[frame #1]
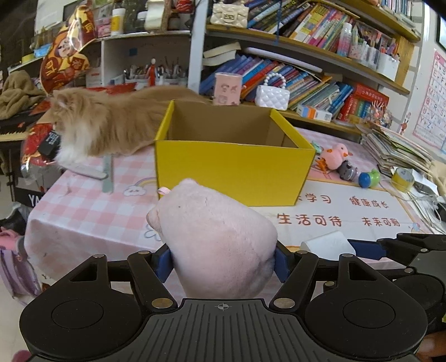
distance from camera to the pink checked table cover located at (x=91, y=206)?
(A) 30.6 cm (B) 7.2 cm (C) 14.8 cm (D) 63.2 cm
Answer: A
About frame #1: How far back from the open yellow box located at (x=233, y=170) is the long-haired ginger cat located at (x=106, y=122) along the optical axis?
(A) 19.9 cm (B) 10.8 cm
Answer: B
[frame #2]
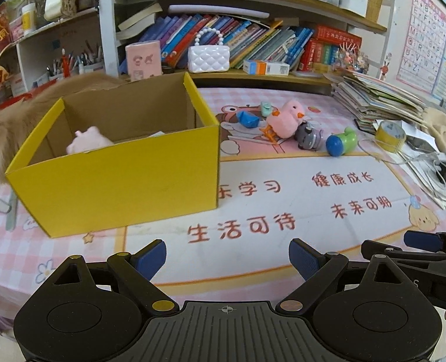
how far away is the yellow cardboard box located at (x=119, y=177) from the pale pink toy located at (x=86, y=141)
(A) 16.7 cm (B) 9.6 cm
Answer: B
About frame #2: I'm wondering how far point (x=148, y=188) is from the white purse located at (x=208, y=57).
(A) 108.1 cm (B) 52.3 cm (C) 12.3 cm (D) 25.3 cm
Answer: B
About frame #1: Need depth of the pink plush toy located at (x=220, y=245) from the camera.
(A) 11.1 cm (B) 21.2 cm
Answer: A
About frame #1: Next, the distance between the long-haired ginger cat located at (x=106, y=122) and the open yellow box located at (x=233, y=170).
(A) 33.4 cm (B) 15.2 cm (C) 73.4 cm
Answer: A
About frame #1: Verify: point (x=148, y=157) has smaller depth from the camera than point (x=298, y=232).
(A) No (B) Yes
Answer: A
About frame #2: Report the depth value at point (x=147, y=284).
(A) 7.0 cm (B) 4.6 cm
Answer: A
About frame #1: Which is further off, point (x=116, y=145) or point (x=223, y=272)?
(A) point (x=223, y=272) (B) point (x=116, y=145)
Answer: B
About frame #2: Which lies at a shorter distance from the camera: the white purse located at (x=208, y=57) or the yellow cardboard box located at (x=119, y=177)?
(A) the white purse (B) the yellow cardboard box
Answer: B
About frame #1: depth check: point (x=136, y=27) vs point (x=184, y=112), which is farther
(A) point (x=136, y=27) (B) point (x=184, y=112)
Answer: A
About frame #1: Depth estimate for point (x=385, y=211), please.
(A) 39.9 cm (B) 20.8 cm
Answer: A
